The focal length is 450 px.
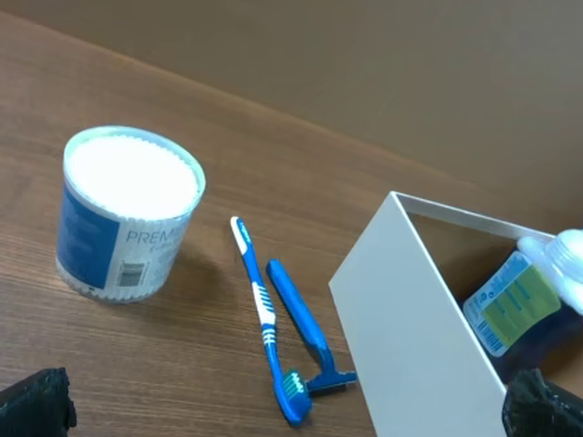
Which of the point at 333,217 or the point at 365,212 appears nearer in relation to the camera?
the point at 333,217

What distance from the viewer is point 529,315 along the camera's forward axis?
350 mm

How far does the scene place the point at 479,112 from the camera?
2.090ft

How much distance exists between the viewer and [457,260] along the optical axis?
378 millimetres

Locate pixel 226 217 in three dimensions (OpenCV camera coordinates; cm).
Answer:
(-5.7, 0.0, 39.4)

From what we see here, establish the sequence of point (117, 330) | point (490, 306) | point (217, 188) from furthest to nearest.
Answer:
point (217, 188) > point (490, 306) > point (117, 330)

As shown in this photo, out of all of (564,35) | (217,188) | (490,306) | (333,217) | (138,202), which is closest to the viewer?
(138,202)

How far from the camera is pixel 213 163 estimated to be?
45.1 centimetres

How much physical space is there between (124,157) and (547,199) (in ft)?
2.330

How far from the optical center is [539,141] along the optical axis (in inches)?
26.56

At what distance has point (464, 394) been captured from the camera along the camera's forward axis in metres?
0.226

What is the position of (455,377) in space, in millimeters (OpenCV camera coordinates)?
(86, 83, 233)

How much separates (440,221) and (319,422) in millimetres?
171

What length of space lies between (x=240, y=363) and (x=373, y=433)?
97 millimetres

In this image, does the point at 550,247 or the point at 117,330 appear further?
the point at 550,247

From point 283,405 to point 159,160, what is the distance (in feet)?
0.550

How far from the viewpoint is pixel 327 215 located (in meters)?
0.465

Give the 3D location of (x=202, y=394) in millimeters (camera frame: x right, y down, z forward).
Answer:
(-52, 102, 259)

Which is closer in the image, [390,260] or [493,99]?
[390,260]

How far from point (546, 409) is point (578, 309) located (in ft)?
0.983

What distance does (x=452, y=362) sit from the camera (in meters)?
0.237

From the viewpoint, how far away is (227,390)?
26.7 centimetres

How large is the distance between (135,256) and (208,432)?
106 millimetres
